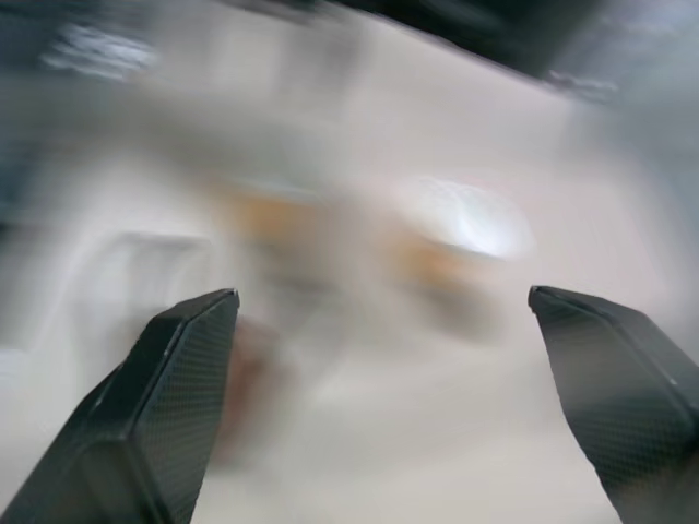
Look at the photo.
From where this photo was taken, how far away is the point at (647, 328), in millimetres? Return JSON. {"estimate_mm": 72}
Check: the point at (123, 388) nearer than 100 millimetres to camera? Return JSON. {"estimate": true}
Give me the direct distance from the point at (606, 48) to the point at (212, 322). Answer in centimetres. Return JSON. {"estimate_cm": 109.7}
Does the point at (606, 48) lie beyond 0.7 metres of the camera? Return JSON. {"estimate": true}
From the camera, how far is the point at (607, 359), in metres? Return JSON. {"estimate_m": 0.073}
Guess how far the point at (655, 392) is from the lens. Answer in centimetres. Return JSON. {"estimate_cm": 6.3}
